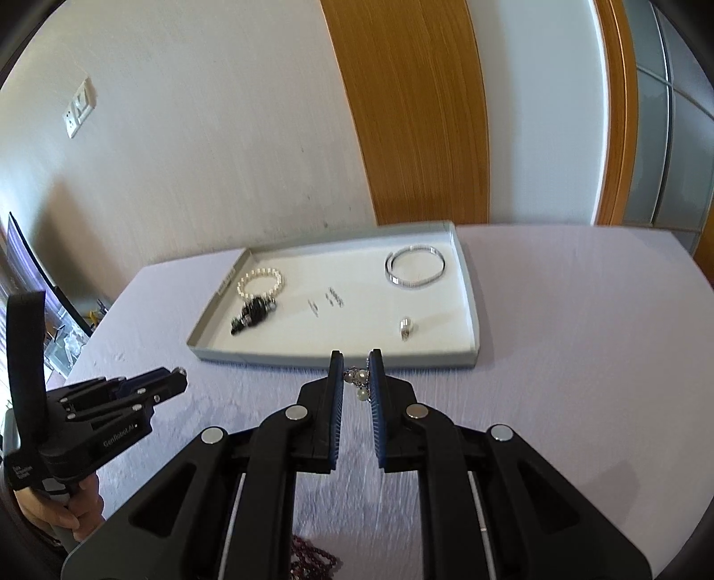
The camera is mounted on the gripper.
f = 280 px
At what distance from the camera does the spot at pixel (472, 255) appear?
about 308 mm
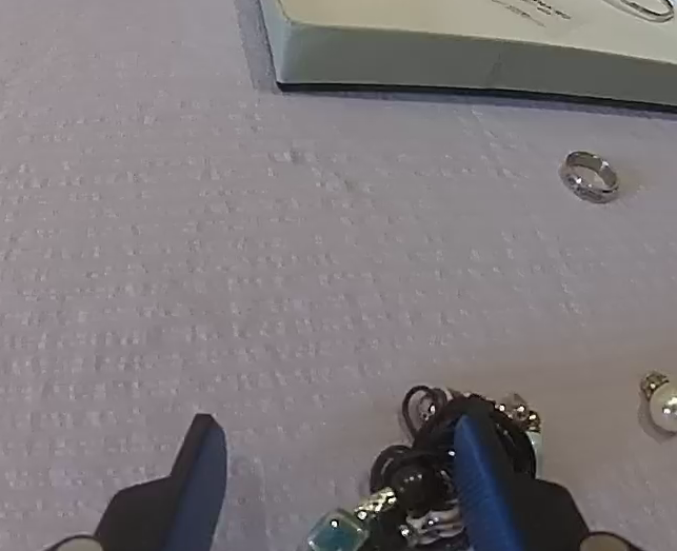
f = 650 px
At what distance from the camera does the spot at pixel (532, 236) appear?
about 198 mm
